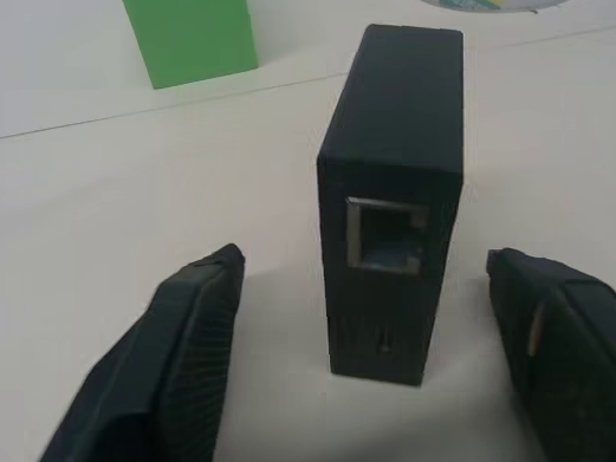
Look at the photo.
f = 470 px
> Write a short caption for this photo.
Gripper poised around an upright block
> Report the point-to-point distance between the spot at <224, 62> and the small black box at <391, 187>. Answer in mm. Leave out the unit.
165
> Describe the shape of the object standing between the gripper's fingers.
Rectangular block
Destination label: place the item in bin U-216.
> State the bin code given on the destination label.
U-216
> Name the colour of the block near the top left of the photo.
Green
